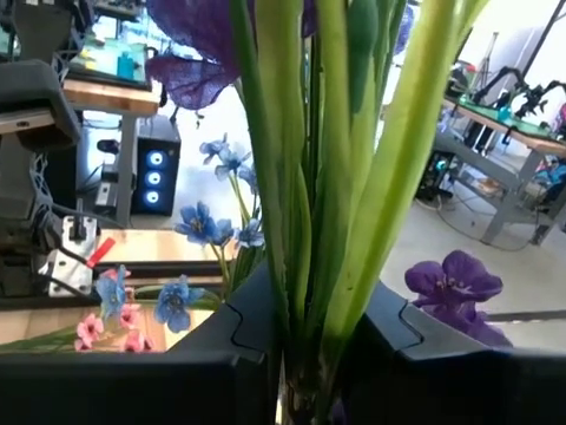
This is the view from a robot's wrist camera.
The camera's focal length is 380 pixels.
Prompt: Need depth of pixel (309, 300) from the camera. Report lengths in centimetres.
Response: 7.5

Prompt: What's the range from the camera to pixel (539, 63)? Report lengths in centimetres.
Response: 357.1

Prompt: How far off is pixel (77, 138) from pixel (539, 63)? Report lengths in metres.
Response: 4.392

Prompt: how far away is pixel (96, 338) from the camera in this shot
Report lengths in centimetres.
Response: 44.2

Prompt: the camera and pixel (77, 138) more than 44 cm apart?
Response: nope

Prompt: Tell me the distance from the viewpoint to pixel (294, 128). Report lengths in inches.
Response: 2.8

